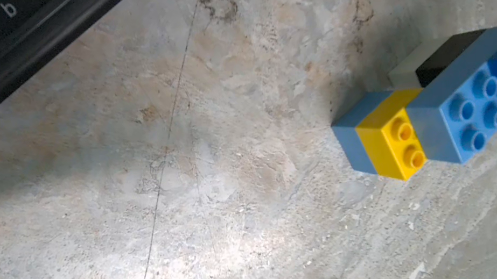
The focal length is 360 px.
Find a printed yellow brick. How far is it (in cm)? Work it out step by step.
Position in the image: (386, 132)
Endpoints: (387, 95), (393, 177)
Apparent size = sqrt((393 - 387)**2 + (177 - 95)**2) = 82 px
True size ~ 4.1 cm
Distance from the camera = focal length * true size / apparent size = 360 * 4.1 / 82 = 18.0 cm
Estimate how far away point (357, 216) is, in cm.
22.7
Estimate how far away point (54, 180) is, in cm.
16.9
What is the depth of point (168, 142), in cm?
18.3
